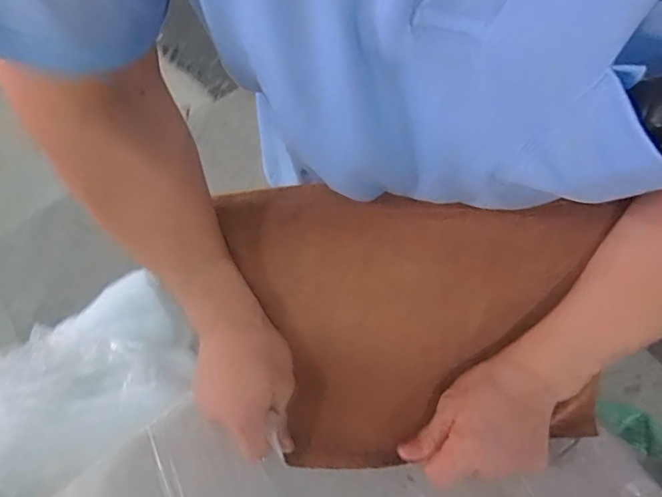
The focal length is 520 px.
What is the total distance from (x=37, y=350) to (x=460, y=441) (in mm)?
897

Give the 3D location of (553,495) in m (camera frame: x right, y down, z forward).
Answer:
(0.198, 0.220, 0.460)

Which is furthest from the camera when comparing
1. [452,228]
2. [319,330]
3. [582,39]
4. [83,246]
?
[83,246]

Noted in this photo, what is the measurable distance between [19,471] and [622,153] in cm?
84.3

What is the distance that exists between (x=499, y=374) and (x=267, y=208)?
23.7 cm

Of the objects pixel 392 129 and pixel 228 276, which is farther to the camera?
pixel 228 276

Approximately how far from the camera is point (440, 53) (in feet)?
0.721

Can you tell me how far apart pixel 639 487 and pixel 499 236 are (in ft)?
0.907

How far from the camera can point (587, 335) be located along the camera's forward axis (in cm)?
40.1

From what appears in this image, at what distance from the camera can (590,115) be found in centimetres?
21.2

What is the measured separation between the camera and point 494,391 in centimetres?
42.8

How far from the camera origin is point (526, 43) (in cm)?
20.3

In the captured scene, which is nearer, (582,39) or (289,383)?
(582,39)

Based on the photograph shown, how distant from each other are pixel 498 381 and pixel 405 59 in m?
0.303

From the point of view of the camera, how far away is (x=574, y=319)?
1.340 feet

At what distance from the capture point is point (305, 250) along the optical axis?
417mm

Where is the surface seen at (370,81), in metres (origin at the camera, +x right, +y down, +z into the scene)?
(0.018, -0.077, 0.239)

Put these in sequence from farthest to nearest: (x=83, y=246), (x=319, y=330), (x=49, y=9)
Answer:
1. (x=83, y=246)
2. (x=319, y=330)
3. (x=49, y=9)

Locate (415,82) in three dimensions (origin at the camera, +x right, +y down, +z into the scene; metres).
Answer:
(0.039, -0.076, 0.236)

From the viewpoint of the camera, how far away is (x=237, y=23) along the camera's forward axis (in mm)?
228

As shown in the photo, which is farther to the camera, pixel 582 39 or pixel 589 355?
pixel 589 355

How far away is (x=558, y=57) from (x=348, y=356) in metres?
0.312

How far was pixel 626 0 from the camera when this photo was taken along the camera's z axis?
178mm
